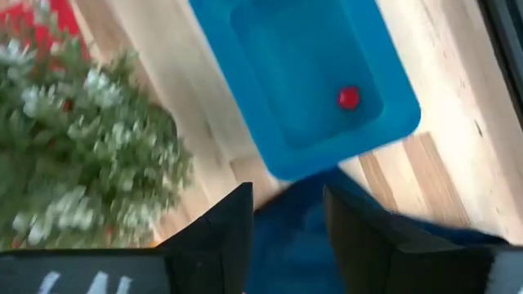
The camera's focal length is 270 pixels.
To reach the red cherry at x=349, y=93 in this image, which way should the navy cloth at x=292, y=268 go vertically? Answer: up
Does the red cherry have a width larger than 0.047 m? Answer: no
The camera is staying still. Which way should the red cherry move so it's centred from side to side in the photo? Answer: left
